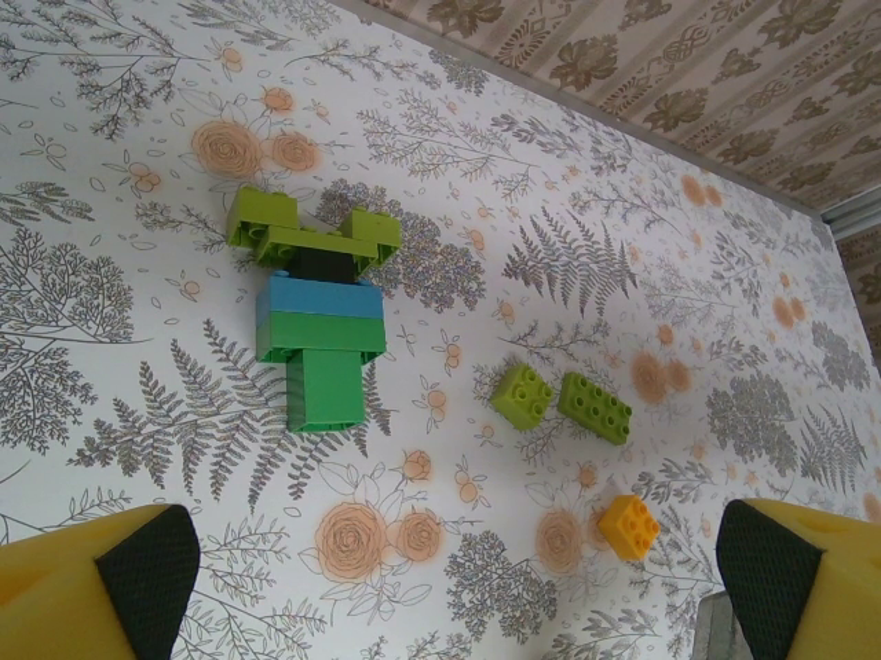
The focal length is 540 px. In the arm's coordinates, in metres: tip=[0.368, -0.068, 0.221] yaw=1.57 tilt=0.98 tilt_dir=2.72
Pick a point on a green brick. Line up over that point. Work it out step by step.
Green brick: at (325, 395)
Spot straight below the gripper: (230, 550)
Error right in the picture: about 0.030 m
Error up in the picture: about 0.073 m
Picture right, in the arm's axes = (cos(yaw), sin(yaw)) = (cos(1.57), sin(1.57)) = (0.001, 1.000)
Picture up, in the arm's axes = (-sin(yaw), cos(yaw)) = (-1.000, 0.001)
Move = error right * picture right + error up * picture up = 0.030 * (0.001, 1.000) + 0.073 * (-1.000, 0.001) = (-0.073, 0.030) m
Goal = tip + move = (0.368, -0.068) + (-0.073, 0.030) = (0.295, -0.038) m
Length of the move = sqrt((-0.073)^2 + 0.030^2) = 0.079 m
Lined up already (within 0.02 m)? 0.079 >= 0.02, so no
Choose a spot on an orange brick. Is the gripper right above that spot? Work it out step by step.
Orange brick: at (628, 525)
Spot straight below the gripper: (230, 550)
Error right in the picture: about 0.253 m
Error up in the picture: about 0.016 m
Picture right, in the arm's axes = (cos(yaw), sin(yaw)) = (cos(1.57), sin(1.57)) = (0.001, 1.000)
Picture up, in the arm's axes = (-sin(yaw), cos(yaw)) = (-1.000, 0.001)
Move = error right * picture right + error up * picture up = 0.253 * (0.001, 1.000) + 0.016 * (-1.000, 0.001) = (-0.016, 0.253) m
Goal = tip + move = (0.368, -0.068) + (-0.016, 0.253) = (0.352, 0.185) m
Length of the move = sqrt((-0.016)^2 + 0.253^2) = 0.254 m
Lined up (within 0.02 m)? 0.254 >= 0.02, so no
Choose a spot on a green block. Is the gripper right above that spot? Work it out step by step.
Green block: at (521, 398)
Spot straight below the gripper: (230, 550)
Error right in the picture: about 0.167 m
Error up in the picture: about 0.094 m
Picture right, in the arm's axes = (cos(yaw), sin(yaw)) = (cos(1.57), sin(1.57)) = (0.001, 1.000)
Picture up, in the arm's axes = (-sin(yaw), cos(yaw)) = (-1.000, 0.001)
Move = error right * picture right + error up * picture up = 0.167 * (0.001, 1.000) + 0.094 * (-1.000, 0.001) = (-0.094, 0.167) m
Goal = tip + move = (0.368, -0.068) + (-0.094, 0.167) = (0.274, 0.099) m
Length of the move = sqrt((-0.094)^2 + 0.167^2) = 0.192 m
Lined up (within 0.02 m)? 0.192 >= 0.02, so no
